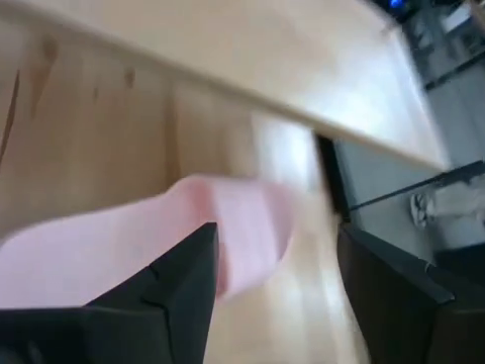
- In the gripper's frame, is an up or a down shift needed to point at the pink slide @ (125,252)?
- down
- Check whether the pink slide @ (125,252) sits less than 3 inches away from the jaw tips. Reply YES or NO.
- NO
